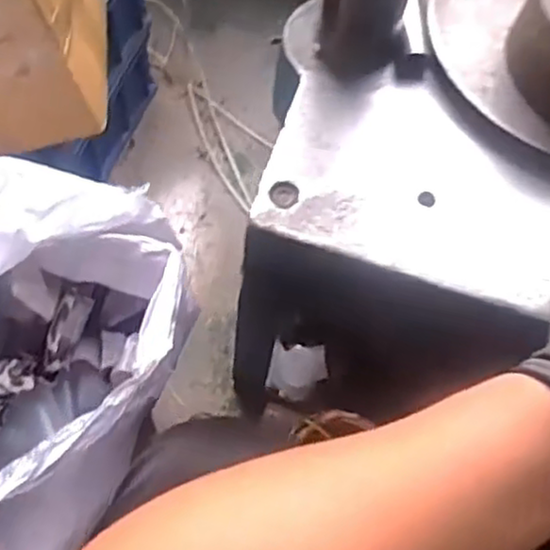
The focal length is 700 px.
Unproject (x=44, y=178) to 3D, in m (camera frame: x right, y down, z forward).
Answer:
(-0.191, -0.080, 0.557)

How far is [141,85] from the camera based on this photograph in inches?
39.05

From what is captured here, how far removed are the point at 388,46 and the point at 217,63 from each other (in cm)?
58.3

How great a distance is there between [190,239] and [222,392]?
213mm

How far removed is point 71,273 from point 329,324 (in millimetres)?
358

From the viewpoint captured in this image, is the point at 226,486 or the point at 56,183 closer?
the point at 226,486

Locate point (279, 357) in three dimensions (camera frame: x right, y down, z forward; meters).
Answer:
(0.003, 0.084, 0.773)

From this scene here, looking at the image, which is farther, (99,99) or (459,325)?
(459,325)

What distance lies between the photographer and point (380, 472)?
340 millimetres

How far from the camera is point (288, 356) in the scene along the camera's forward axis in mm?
775

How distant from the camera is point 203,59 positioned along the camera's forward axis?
1.065 m

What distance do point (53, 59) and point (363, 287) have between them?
46.3 cm

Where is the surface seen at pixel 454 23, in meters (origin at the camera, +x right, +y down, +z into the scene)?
(0.144, -0.204, 0.553)

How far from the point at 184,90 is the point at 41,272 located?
0.541m

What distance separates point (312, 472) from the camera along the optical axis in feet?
1.135

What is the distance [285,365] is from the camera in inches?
30.43

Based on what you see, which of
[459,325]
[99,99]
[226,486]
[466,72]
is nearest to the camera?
[226,486]

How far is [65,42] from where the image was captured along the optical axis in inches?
22.47

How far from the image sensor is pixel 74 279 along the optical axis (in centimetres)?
62.6

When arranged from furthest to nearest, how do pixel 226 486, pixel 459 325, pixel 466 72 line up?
pixel 459 325 → pixel 466 72 → pixel 226 486

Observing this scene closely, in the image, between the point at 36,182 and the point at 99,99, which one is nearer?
the point at 36,182

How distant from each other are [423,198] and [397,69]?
12.2 centimetres

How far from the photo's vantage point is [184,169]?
100.1 cm
